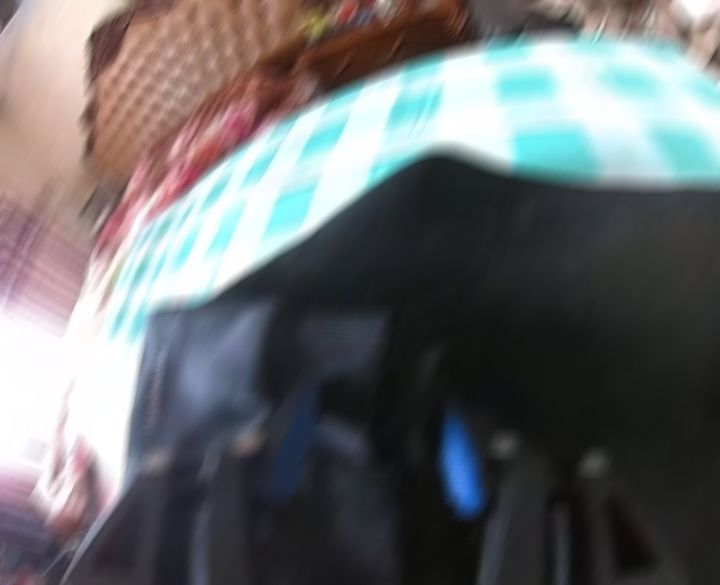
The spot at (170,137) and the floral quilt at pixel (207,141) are 76.7 centimetres apart.
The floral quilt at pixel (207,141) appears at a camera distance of 80.9 centimetres.
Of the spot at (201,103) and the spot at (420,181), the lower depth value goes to the spot at (420,181).
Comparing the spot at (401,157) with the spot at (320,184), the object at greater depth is the spot at (320,184).
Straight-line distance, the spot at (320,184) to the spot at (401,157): 8.1 centimetres.
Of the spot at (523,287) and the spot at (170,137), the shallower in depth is the spot at (523,287).
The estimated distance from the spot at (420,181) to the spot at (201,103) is 167.6 centimetres.
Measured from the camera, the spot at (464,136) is 20.8 centimetres away.
